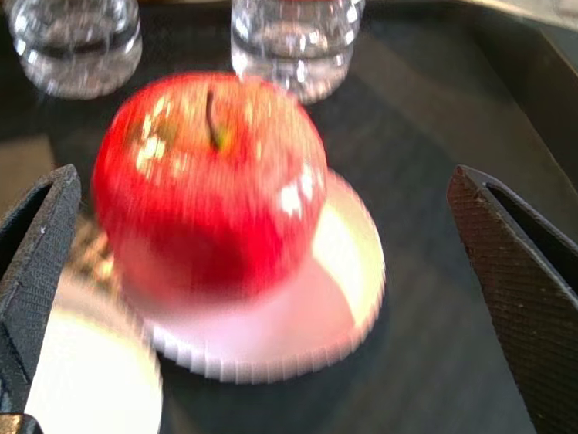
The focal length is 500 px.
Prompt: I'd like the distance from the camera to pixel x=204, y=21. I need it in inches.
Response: Roughly 12.5 inches from the viewpoint.

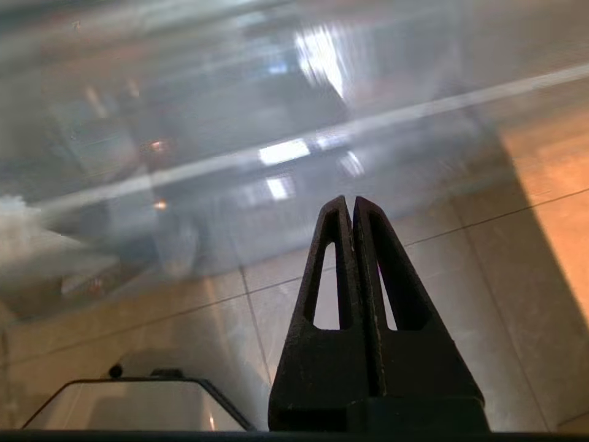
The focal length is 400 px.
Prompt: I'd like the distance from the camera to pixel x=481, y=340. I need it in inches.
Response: Roughly 37.1 inches from the viewpoint.

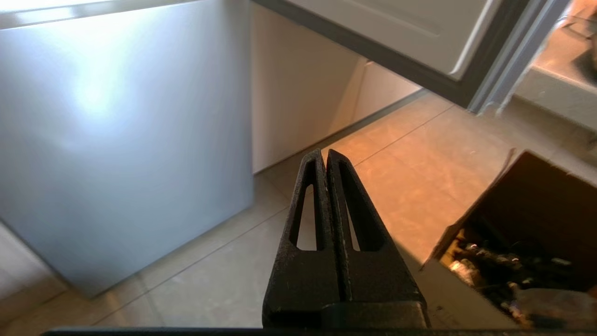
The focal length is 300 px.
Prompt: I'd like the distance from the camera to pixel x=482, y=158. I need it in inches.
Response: Roughly 59.3 inches from the viewpoint.

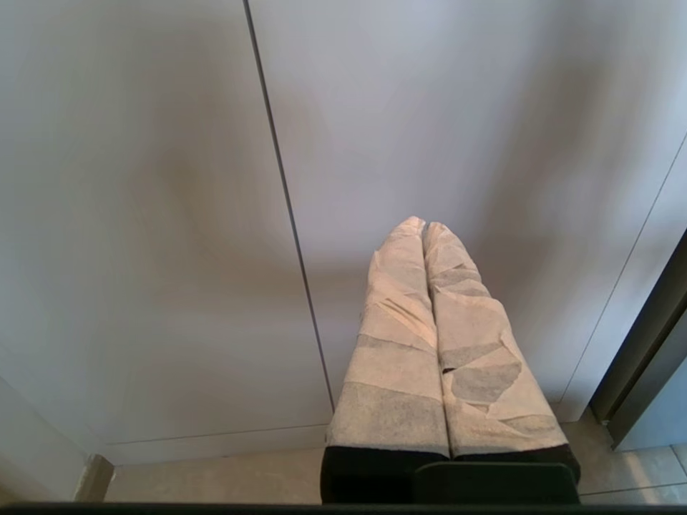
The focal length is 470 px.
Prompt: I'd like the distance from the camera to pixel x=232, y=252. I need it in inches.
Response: Roughly 21.5 inches from the viewpoint.

